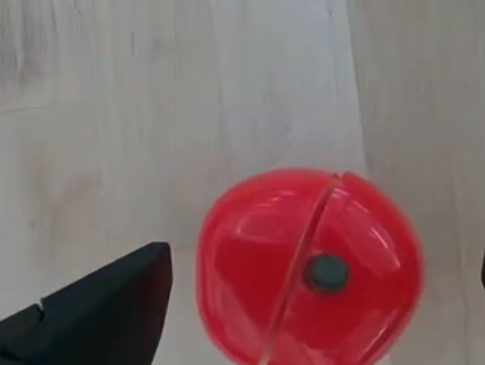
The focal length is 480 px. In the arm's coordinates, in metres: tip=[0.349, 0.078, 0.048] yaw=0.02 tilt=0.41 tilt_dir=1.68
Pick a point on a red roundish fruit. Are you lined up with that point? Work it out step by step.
Red roundish fruit: at (310, 275)
Going straight down, the gripper lands at: (332, 266)
Offset right in the image ~ -0.005 m
Offset up in the image ~ -0.002 m
Image right, in the arm's axes = (cos(yaw), sin(yaw)) = (cos(0.02), sin(0.02)) = (1.000, 0.020)
Image up, in the arm's axes = (-sin(yaw), cos(yaw)) = (-0.020, 1.000)
Move = offset right * image right + offset up * image up = -0.005 * (1.000, 0.020) + (-0.002) * (-0.020, 1.000) = (-0.005, -0.002) m
Target = tip + move = (0.349, 0.078) + (-0.005, -0.002) = (0.344, 0.076) m
Length of the move = sqrt((-0.005)**2 + (-0.002)**2) = 0.005 m
Lined up (within 0.02 m)? 0.005 < 0.02, so yes
